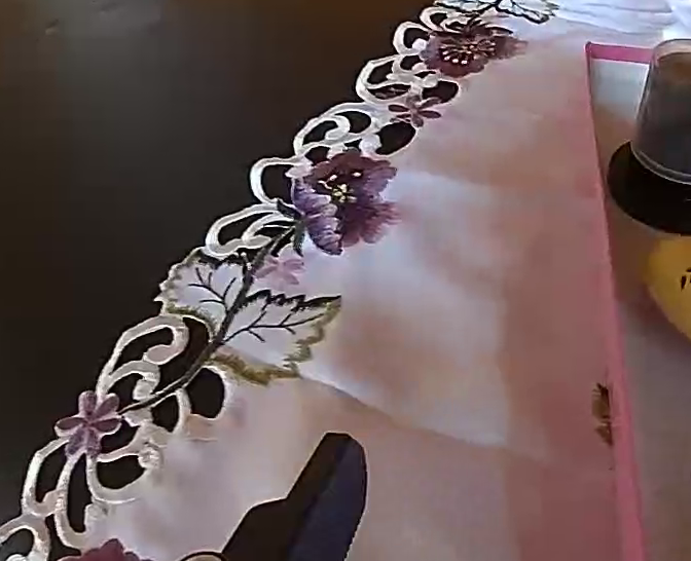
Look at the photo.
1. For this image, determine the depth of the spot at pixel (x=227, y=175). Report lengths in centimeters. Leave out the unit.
29.3
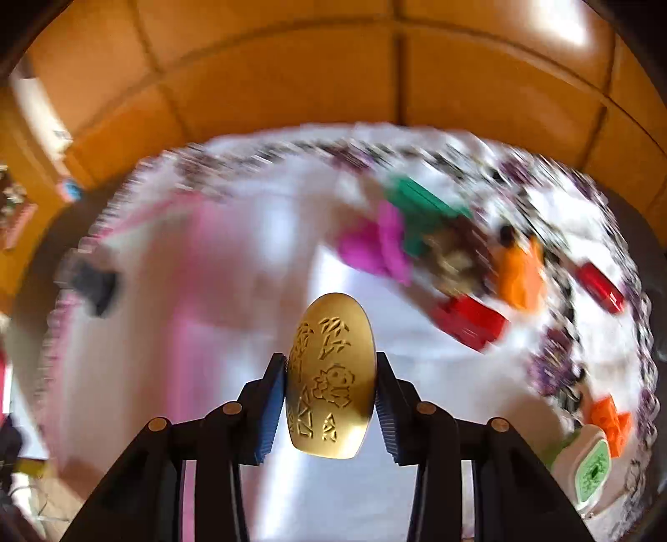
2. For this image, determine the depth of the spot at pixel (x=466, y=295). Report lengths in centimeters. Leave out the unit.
14.7
